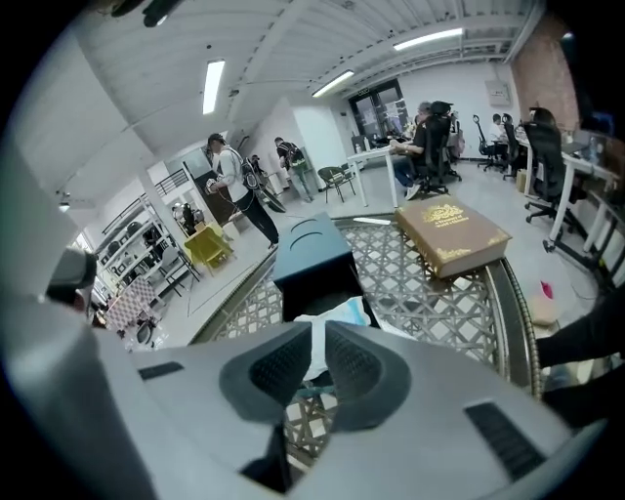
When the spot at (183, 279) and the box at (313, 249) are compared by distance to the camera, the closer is the box at (313, 249).
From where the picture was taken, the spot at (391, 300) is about twenty-three centimetres away.
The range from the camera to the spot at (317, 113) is three hundred twenty-nine centimetres.
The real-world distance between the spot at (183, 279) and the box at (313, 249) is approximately three hundred ninety-two centimetres.
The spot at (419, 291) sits twenty-two centimetres from the camera.
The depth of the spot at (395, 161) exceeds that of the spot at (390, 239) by one hundred thirty-two centimetres.
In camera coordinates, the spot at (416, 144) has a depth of one hundred twenty-nine centimetres.
